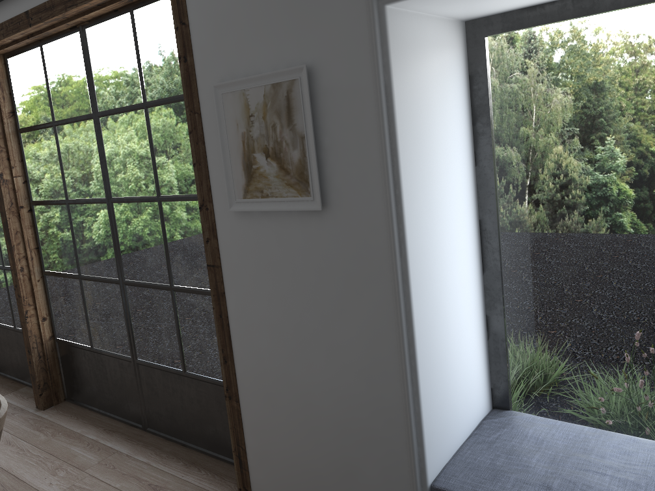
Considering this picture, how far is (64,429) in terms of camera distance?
3.23m

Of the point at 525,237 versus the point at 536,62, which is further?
the point at 525,237

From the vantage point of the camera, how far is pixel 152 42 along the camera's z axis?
7.99 feet

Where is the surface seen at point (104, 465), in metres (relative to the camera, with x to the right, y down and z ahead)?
(-1.09, 1.08, 2.82)

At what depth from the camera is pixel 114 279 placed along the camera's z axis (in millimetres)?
2996

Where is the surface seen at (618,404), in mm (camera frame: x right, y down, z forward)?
(1015, 551, 2104)

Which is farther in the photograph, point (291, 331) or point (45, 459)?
point (45, 459)

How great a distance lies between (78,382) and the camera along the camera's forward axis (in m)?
3.46

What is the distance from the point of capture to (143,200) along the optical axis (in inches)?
106

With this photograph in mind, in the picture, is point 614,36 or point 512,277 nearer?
point 614,36

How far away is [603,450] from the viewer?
2.01m

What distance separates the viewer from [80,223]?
3079mm

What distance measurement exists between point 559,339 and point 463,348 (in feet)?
1.17

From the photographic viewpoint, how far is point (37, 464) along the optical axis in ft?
9.48

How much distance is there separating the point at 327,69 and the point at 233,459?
6.12 ft

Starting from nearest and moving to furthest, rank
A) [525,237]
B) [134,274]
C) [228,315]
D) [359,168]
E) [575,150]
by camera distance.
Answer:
[359,168] → [575,150] → [525,237] → [228,315] → [134,274]

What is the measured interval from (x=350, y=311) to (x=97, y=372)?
203 cm

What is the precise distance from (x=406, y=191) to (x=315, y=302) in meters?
0.53

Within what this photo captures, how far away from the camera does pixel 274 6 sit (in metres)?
1.84

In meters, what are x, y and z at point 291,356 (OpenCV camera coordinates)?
(-0.13, 0.41, 2.15)

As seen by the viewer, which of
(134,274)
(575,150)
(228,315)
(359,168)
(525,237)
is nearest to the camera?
(359,168)

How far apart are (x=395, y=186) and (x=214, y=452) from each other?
1.74m

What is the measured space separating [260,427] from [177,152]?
1218 mm
